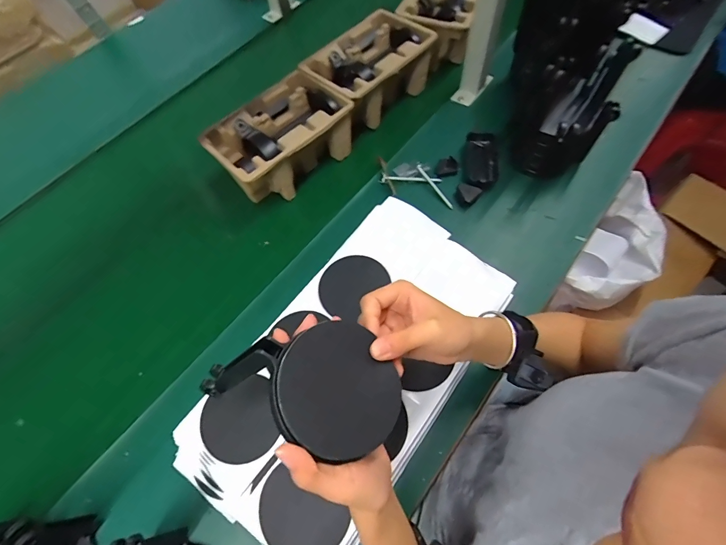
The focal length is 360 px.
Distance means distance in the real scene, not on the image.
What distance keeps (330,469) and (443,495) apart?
1.099 feet

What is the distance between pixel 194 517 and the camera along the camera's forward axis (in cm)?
43.5

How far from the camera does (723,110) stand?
0.95 m

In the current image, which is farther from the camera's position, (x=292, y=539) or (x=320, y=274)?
(x=320, y=274)

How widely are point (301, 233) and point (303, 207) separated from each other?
67 mm

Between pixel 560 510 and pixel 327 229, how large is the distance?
16.93 inches

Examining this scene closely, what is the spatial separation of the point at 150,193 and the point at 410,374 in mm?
546

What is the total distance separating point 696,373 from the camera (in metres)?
0.24

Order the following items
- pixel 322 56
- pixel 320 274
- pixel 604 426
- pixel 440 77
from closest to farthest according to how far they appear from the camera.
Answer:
pixel 604 426, pixel 320 274, pixel 322 56, pixel 440 77

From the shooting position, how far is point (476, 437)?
0.51 metres

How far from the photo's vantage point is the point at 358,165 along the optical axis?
0.79 m

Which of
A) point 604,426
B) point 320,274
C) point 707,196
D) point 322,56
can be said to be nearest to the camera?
point 604,426

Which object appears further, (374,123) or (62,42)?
(62,42)

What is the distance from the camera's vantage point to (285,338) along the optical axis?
0.930 feet

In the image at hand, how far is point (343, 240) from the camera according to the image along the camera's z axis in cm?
57.7

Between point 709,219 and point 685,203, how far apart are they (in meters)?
0.14

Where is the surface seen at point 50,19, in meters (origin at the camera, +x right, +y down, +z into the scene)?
(-1.283, -1.037, 1.488)

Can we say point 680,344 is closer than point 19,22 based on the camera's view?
Yes

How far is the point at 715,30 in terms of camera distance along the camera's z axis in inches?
29.63

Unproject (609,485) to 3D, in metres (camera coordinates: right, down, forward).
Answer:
(0.160, 0.139, 0.237)

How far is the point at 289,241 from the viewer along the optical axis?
692mm

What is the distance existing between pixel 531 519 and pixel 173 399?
460mm

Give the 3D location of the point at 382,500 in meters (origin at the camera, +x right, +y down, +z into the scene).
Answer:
(0.014, 0.163, 0.261)
